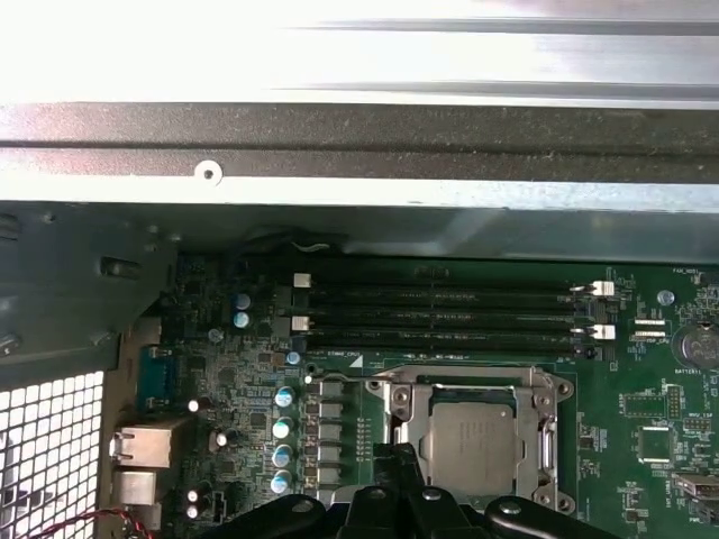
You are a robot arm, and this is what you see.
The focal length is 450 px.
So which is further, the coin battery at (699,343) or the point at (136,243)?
The coin battery at (699,343).
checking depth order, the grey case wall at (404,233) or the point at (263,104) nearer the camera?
The point at (263,104).
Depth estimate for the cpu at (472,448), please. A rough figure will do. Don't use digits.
Two hundred eleven millimetres.
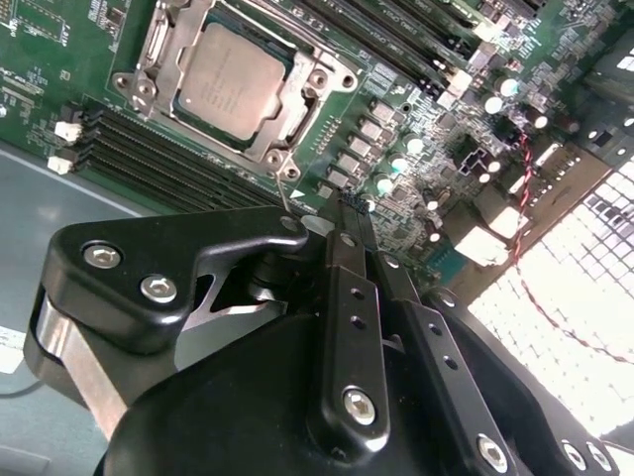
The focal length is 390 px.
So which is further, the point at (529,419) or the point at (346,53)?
The point at (346,53).
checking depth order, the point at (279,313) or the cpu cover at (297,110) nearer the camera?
The point at (279,313).
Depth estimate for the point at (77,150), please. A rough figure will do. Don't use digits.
One hundred ninety-five millimetres.
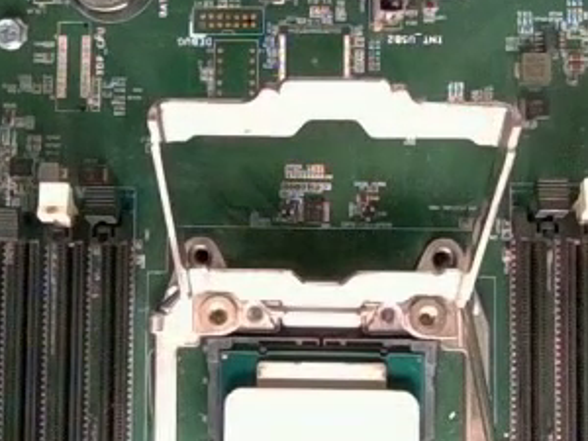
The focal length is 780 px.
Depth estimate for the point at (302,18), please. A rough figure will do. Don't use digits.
One hundred eighty millimetres.
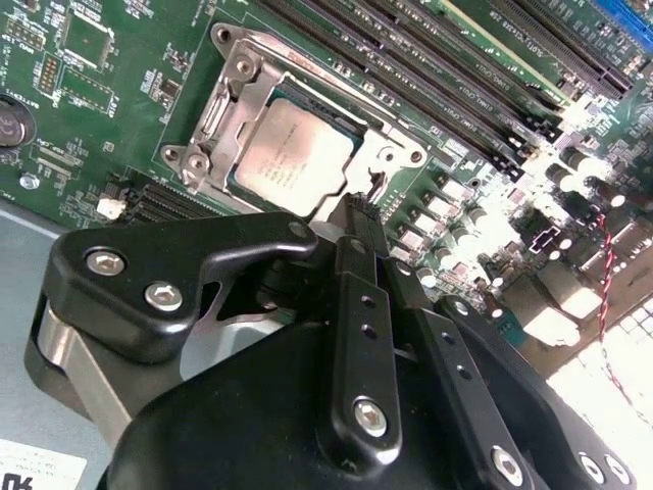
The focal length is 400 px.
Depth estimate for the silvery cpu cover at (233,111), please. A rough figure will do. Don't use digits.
One hundred sixty-four millimetres.
